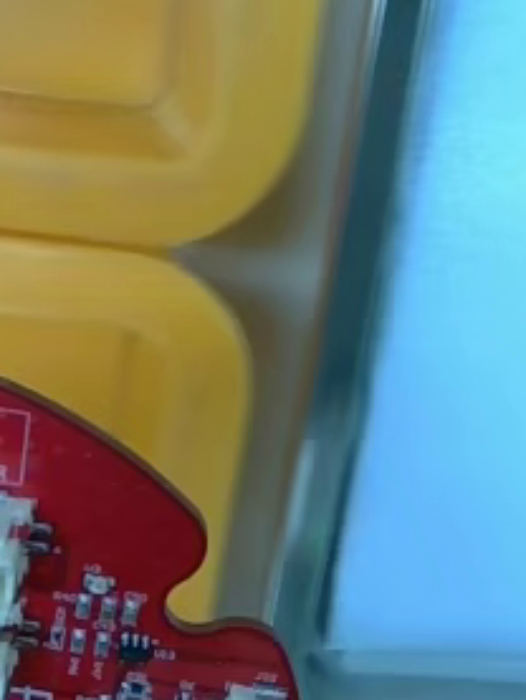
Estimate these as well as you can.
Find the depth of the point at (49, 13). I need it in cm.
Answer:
22.7
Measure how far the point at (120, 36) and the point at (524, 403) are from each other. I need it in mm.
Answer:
140
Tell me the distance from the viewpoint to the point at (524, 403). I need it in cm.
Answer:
27.2
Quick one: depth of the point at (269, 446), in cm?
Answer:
26.6
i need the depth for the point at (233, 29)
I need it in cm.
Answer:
17.2
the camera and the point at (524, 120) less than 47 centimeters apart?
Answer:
yes
